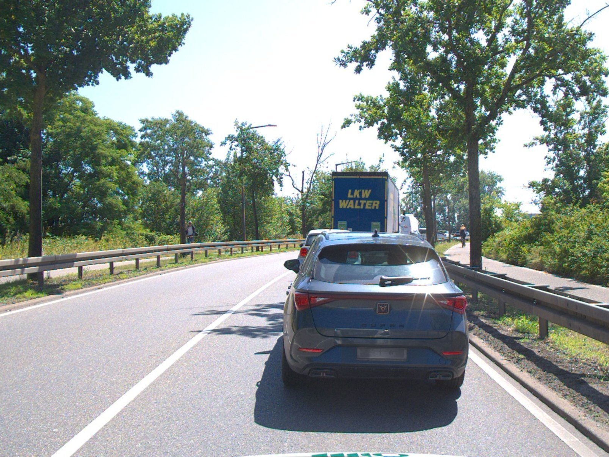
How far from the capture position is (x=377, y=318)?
488 centimetres

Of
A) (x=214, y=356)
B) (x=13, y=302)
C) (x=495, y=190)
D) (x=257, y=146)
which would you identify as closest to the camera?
(x=214, y=356)

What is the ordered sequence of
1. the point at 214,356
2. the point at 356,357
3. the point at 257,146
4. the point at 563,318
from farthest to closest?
the point at 257,146 > the point at 214,356 > the point at 563,318 > the point at 356,357

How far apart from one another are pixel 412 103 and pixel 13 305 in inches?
736

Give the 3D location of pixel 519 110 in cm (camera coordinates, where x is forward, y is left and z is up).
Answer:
(1596, -566, 296)

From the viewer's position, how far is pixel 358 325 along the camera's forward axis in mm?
4825

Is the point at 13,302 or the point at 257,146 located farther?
the point at 257,146

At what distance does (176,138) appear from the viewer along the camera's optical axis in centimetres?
6317

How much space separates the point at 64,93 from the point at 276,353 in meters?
10.7

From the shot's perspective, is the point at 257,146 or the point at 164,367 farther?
the point at 257,146

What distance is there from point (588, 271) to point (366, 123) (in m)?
13.6

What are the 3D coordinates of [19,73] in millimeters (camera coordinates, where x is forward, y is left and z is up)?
(15534, 7079, 3677)

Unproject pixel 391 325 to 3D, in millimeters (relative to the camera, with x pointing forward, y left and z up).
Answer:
(4837, -685, -732)

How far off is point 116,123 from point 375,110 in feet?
83.1

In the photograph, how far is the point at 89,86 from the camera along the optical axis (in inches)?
657

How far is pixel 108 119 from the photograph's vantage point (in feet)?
150

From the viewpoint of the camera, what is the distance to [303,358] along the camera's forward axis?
4874mm

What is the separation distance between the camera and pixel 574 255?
54.1ft

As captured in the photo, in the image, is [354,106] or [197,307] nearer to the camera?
[197,307]

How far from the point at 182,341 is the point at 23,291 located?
6581 millimetres

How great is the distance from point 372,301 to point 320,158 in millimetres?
46803

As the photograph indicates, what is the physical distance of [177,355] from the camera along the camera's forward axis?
7.33 metres

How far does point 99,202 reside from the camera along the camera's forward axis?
139 ft
